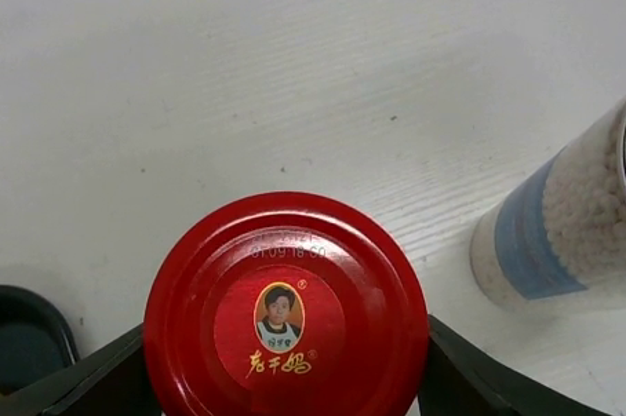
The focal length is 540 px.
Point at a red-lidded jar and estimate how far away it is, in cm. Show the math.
Position in the image: (286, 324)
Edges: (144, 336), (426, 336)
Apparent span = 426 − 144 = 282 px
Actual span ≈ 6.1 cm
Depth = focal length × actual span ÷ apparent span = 540 × 6.1 ÷ 282 = 11.7 cm
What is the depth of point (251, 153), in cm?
27.1
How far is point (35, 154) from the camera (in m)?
0.27
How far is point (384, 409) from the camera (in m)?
0.11
